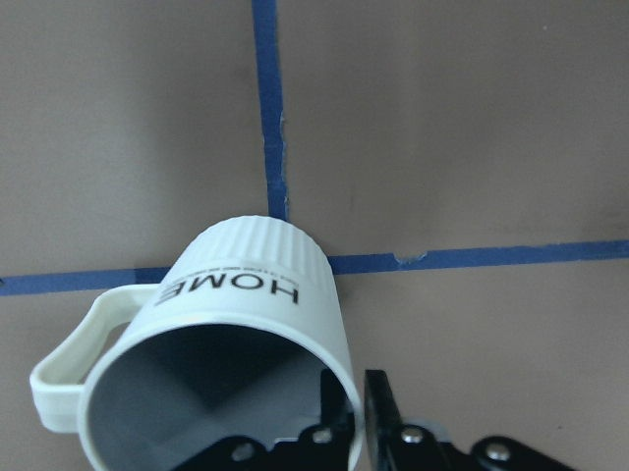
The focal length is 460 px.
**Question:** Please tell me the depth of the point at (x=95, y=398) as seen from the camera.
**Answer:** 13.4 cm

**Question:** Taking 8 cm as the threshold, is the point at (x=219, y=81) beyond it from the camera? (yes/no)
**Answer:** yes

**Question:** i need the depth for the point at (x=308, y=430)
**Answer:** 11.6 cm

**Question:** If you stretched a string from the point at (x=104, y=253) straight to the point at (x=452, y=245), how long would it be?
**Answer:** 17.0 cm

